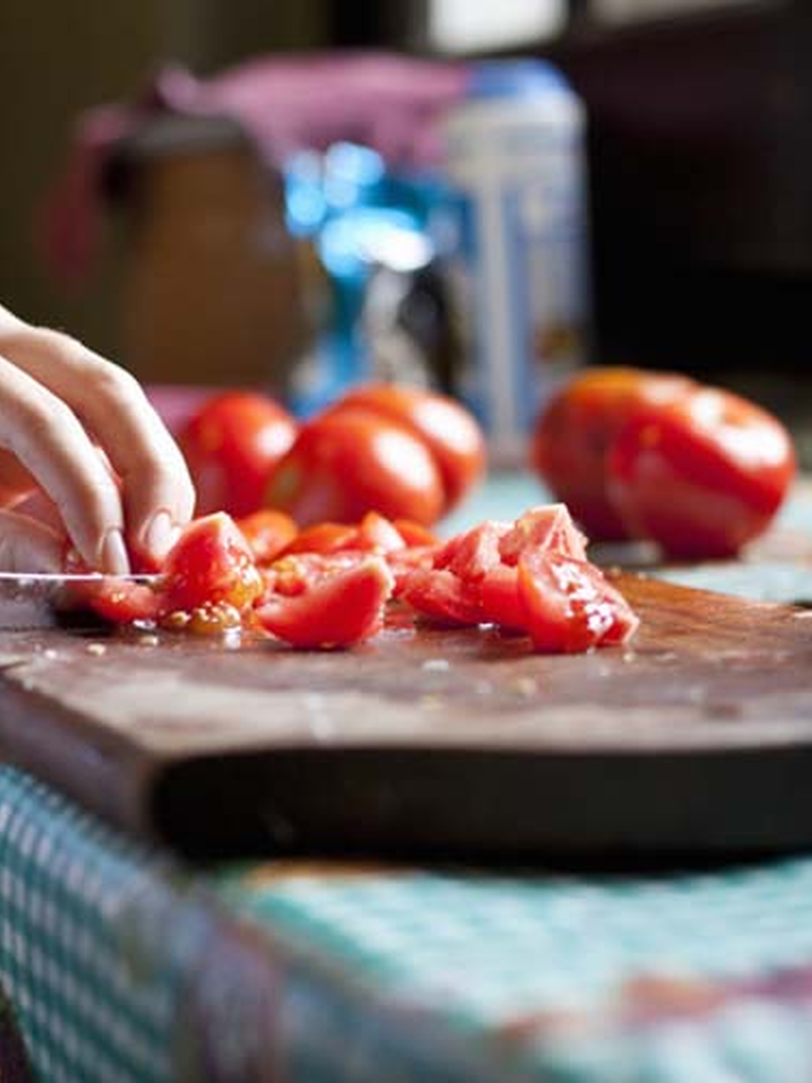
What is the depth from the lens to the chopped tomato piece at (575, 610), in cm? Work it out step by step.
Edges: (522, 617), (637, 617)
Real span across the line of sight ≈ 3.8 cm
Apparent span = 637 - 522 = 115 px
Focal length ≈ 2040 px
Depth = focal length × real span / apparent span = 2040 × 3.8 / 115 = 67.4 cm
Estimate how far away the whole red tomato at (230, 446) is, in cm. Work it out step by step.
Edges: (237, 390), (237, 517)
Real span across the line of sight ≈ 7.3 cm
Apparent span = 517 - 390 = 127 px
Depth = focal length × real span / apparent span = 2040 × 7.3 / 127 = 117.3 cm
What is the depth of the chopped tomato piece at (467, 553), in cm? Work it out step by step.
Edges: (433, 568), (512, 526)
Real span across the line of sight ≈ 3.3 cm
Apparent span = √((512 - 433)² + (568 - 526)²) = 89 px
Depth = focal length × real span / apparent span = 2040 × 3.3 / 89 = 75.6 cm
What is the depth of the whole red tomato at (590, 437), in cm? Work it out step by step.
Edges: (658, 372), (589, 540)
Real span across the line of sight ≈ 10.4 cm
Apparent span = √((658 - 589)² + (540 - 372)²) = 182 px
Depth = focal length × real span / apparent span = 2040 × 10.4 / 182 = 116.6 cm
